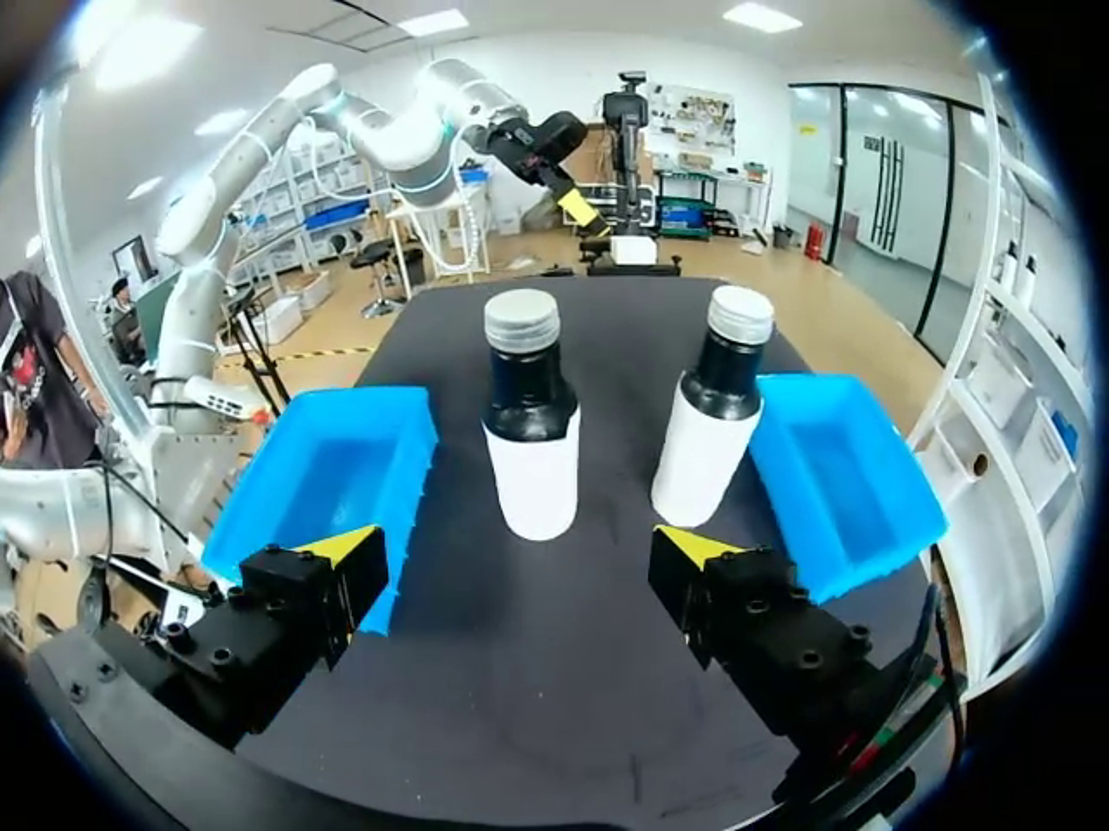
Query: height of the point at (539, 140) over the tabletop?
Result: 28.2 cm.
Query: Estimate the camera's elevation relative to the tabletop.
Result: 28.0 cm.
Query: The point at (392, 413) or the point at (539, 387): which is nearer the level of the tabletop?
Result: The point at (392, 413).
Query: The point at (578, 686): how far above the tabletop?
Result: 0.0 cm.
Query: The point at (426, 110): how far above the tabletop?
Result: 35.5 cm.
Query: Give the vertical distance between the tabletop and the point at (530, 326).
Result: 19.1 cm.
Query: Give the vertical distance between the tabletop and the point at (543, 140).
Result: 28.2 cm.
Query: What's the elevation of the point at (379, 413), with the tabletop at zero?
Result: 4.7 cm.
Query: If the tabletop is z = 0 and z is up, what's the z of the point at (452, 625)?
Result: 0.0 cm.
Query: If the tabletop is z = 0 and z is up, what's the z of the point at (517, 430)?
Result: 13.0 cm.
